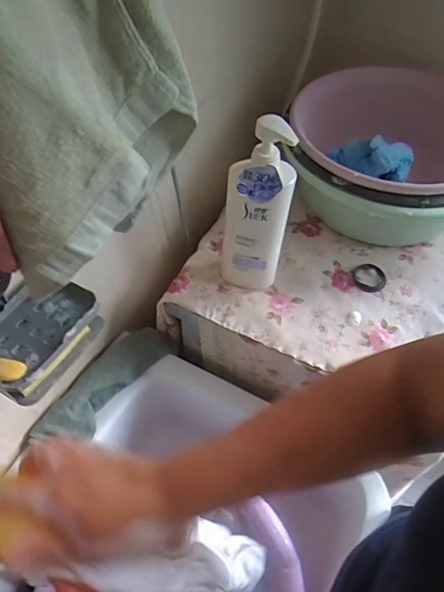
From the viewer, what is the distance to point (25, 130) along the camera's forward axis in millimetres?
336

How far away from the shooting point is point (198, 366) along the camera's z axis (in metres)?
0.746

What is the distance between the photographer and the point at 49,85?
1.070ft

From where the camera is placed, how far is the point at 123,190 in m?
0.403

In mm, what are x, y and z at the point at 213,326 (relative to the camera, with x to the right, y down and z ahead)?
(-13, 46, 682)

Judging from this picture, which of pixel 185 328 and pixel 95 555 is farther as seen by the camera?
pixel 185 328

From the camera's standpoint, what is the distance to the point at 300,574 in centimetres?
59.0

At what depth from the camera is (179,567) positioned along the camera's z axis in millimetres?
325

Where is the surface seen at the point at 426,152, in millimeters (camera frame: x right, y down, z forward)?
(482, -336, 1059)

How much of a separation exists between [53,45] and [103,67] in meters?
0.061

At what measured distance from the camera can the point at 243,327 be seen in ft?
2.197

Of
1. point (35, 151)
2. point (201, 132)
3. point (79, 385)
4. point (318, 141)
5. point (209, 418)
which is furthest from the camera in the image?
point (318, 141)

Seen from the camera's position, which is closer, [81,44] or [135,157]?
[81,44]

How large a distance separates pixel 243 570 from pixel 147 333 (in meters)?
0.405

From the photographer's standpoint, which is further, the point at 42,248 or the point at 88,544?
the point at 42,248

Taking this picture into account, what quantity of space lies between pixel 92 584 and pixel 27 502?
7.4 cm

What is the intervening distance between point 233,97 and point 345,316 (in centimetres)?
52.9

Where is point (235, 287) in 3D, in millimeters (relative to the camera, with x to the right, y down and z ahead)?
(22, -13, 723)

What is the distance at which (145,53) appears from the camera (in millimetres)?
389

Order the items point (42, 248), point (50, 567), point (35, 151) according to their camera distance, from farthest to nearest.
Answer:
point (42, 248)
point (35, 151)
point (50, 567)

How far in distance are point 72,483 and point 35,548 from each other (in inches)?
1.85

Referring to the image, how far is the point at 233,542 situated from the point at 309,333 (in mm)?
302

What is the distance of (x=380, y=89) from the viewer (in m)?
0.845
